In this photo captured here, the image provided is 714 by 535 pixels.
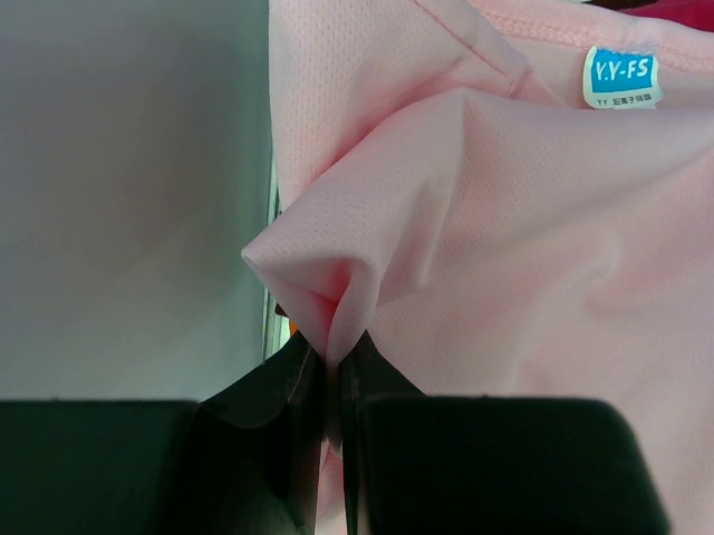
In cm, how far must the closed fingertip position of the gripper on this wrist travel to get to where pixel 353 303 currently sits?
3.5

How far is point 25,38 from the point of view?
0.17 meters

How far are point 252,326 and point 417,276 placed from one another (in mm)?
225

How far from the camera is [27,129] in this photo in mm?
172

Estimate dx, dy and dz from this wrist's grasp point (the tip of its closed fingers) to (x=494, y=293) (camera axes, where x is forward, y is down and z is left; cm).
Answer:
(4.7, -0.8, -7.0)

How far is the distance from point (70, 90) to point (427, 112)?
154 mm

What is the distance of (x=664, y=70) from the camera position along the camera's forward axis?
208 millimetres

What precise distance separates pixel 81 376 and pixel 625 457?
0.811 ft

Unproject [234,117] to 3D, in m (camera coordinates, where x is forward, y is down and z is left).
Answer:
(0.298, -0.108, 0.081)

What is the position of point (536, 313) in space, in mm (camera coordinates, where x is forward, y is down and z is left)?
(203, 18, -86)

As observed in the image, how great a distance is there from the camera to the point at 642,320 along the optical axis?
220 millimetres

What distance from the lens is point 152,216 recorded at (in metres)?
0.24

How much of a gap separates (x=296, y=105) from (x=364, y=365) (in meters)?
0.08

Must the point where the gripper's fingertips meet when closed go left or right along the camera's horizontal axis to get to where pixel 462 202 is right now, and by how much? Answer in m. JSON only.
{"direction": "right", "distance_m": 0.051}

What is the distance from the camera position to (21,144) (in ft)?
0.56

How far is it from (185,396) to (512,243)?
237 millimetres

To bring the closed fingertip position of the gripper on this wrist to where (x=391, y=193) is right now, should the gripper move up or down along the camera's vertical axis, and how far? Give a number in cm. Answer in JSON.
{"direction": "up", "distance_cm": 4.1}

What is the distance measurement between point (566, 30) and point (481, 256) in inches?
4.66

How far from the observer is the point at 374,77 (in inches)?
5.44

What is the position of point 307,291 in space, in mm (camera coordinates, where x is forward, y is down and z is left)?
(115, 4, 12)

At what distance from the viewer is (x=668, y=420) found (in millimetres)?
222

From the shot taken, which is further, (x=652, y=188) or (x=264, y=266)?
(x=652, y=188)

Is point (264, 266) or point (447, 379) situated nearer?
point (264, 266)

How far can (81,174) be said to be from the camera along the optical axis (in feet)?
0.65

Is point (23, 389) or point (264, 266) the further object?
point (23, 389)

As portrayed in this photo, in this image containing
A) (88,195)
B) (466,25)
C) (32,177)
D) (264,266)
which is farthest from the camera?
(88,195)

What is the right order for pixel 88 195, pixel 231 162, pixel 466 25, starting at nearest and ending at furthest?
pixel 466 25 < pixel 88 195 < pixel 231 162
